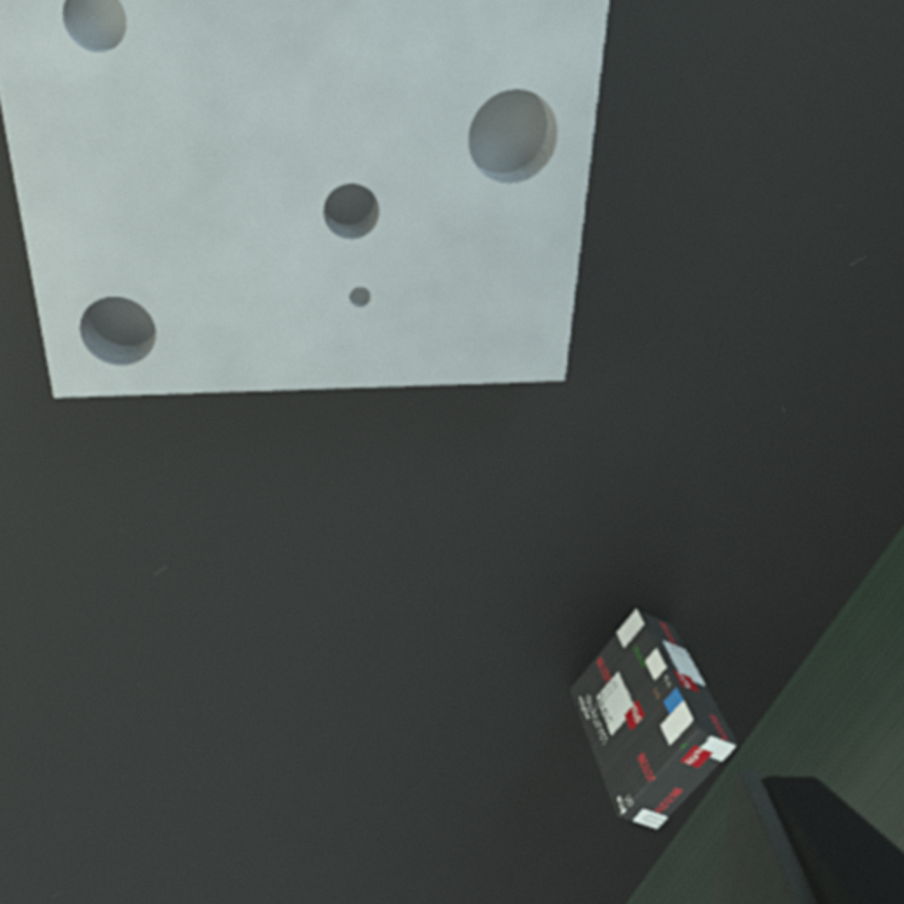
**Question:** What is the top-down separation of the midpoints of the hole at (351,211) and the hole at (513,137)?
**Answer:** 6.4 cm

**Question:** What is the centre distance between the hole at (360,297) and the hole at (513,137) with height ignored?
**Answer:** 8.1 cm

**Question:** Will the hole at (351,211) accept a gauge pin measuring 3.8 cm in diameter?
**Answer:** No

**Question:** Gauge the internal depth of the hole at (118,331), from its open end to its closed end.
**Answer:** 1.9 cm

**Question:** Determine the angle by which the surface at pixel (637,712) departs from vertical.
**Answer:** 0°

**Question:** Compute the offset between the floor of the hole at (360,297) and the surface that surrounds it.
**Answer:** 0.5 cm

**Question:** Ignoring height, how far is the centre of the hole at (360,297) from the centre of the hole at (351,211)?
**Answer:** 3.3 cm

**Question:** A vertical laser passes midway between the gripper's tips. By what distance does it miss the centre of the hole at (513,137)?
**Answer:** 8.5 cm

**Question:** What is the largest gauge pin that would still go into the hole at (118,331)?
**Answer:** 2.8 cm

